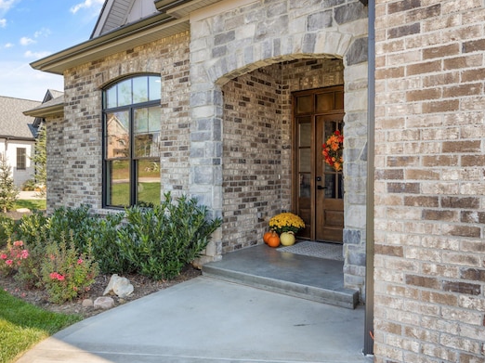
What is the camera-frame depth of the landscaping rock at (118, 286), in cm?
439.8
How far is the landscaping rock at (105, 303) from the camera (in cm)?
407.0
